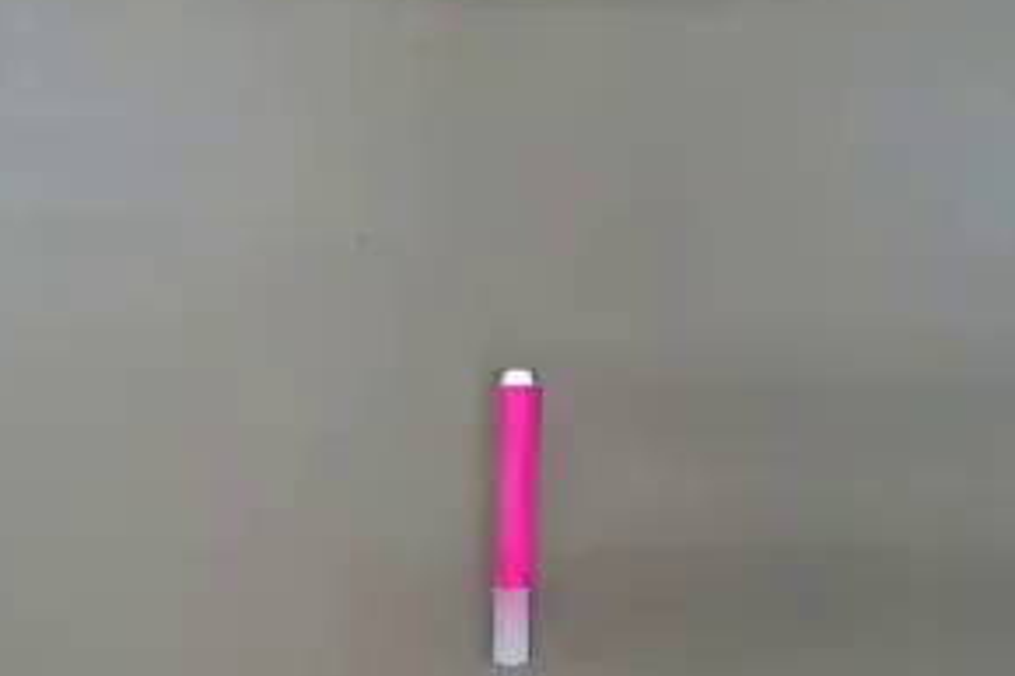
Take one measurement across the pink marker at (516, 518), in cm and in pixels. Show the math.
Real span ~ 13.3 cm
Endpoints: (516, 369), (516, 663)
Span in the image = 663 - 369 = 294 px
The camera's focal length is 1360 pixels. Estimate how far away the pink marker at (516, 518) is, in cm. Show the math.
Depth = focal length * real span / span in the image = 1360 * 13.3 / 294 = 61.5 cm
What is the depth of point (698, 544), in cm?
61.4
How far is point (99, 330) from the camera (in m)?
0.598
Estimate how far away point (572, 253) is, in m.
0.596
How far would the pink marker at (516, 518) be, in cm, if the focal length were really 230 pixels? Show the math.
Depth = focal length * real span / span in the image = 230 * 13.3 / 294 = 10.4 cm
